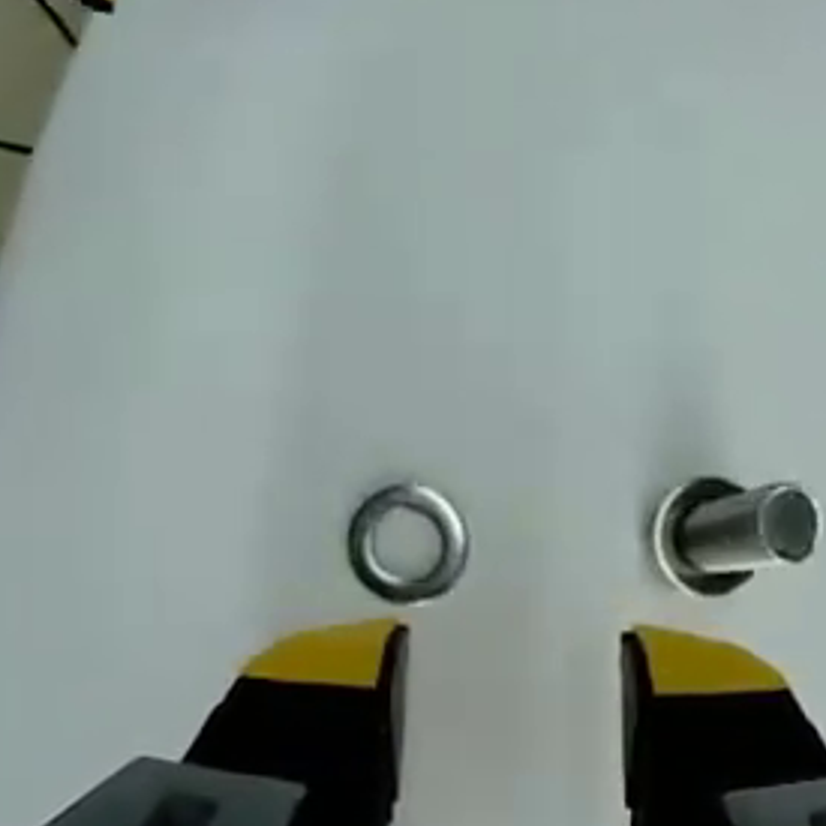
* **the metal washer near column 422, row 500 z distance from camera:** 18.7 centimetres
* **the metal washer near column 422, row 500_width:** 3.5 centimetres
